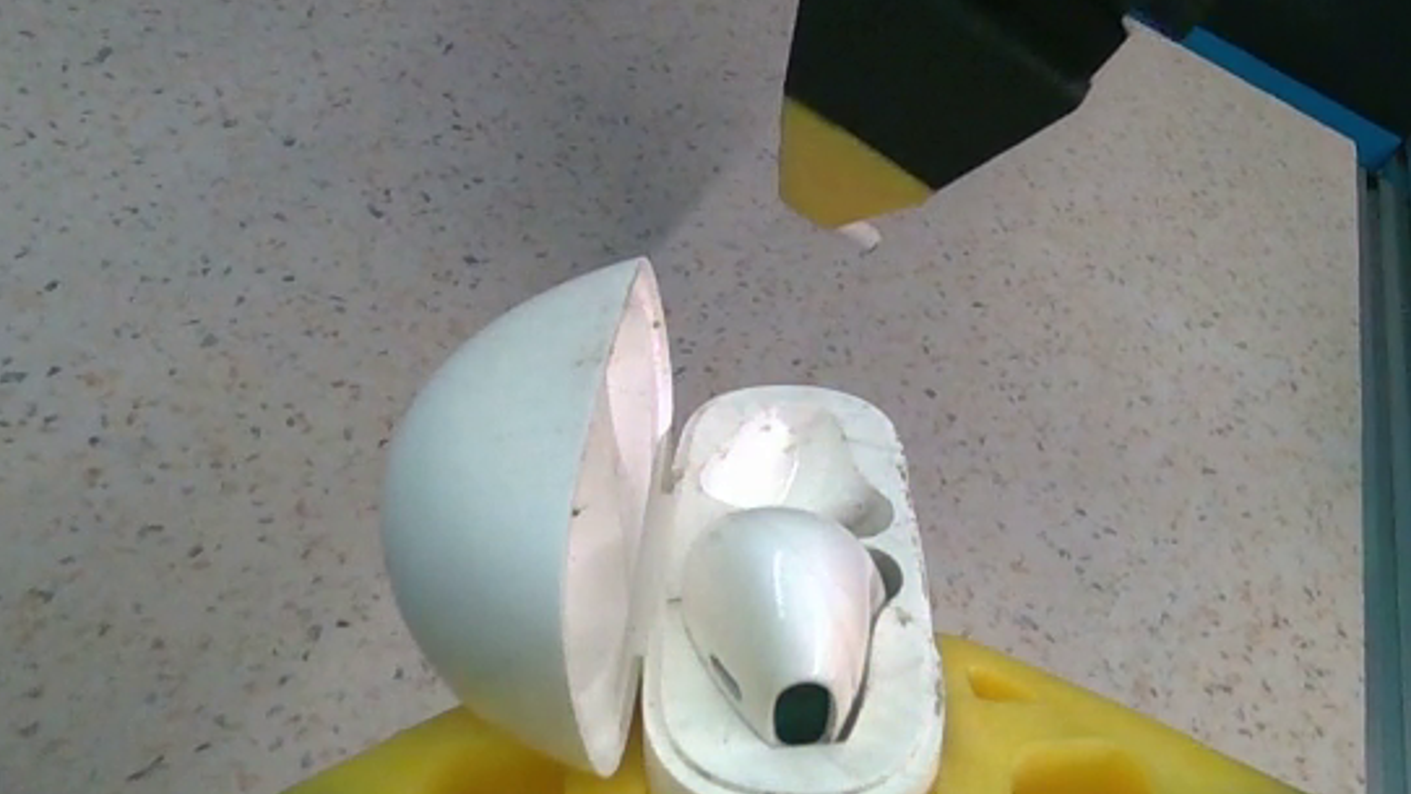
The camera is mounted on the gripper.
If the white earbud at (x=784, y=592) and the white charging case at (x=547, y=508) were each packed in a box cut exactly to size, which box would the white charging case at (x=547, y=508) go into, the bigger box or the smaller box?
1) the bigger box 2) the smaller box
Answer: 1
If a robot sorting these two by position mixed up its rule and ordered them right-to-left instead of left-to-right, which comes first, the white earbud at (x=784, y=592) or the lid?
1) the white earbud 2) the lid
Answer: 1
Sliding the white earbud at (x=784, y=592) toward the lid? Push it left or right, as the camera sees it?
1) right 2) left
Answer: 2
If a list named the white earbud at (x=784, y=592) as the bulky one and the white charging case at (x=547, y=508) as the compact one, would the list contain an error?
1) yes 2) no
Answer: 1
